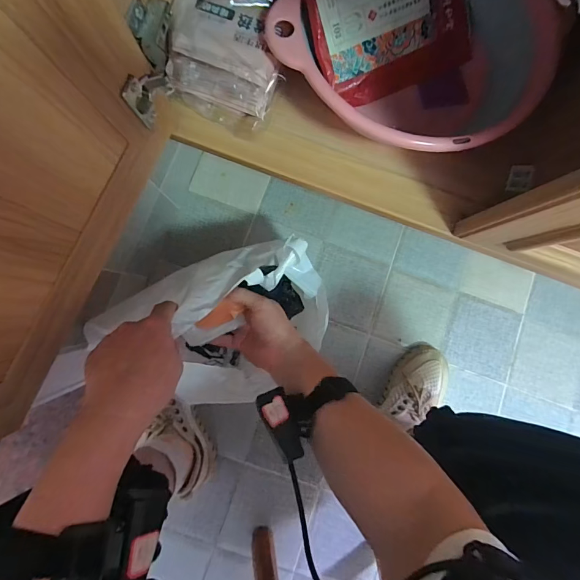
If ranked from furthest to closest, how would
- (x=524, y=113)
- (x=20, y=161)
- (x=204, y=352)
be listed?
1. (x=204, y=352)
2. (x=524, y=113)
3. (x=20, y=161)

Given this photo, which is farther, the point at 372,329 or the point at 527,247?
the point at 372,329

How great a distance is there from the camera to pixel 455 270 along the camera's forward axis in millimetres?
750

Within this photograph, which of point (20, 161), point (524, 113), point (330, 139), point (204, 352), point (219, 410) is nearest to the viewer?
point (20, 161)

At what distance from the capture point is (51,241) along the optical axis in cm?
29.6

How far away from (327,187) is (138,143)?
0.21 m

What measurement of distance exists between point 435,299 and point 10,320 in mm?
696

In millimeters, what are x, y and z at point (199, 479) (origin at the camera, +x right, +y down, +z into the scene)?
(-144, 301, 631)

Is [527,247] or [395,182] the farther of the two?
[395,182]

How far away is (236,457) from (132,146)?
0.60m

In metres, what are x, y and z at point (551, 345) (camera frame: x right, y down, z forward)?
(0.556, 0.111, 0.772)

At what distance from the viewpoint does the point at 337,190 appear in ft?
1.40

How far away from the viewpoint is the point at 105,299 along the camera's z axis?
583 mm

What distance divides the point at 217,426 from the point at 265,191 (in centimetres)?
46.4

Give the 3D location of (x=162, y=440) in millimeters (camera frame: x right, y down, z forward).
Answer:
(-196, 227, 600)

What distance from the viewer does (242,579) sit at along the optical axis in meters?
0.71

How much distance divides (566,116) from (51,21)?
48.2 cm

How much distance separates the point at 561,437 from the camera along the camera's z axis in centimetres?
41.3

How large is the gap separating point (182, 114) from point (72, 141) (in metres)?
0.16

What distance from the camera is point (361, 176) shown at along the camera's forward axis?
0.41m

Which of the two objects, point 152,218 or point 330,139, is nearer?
point 330,139

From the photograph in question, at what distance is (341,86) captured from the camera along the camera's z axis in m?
0.38

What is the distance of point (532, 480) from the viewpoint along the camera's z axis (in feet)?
1.42
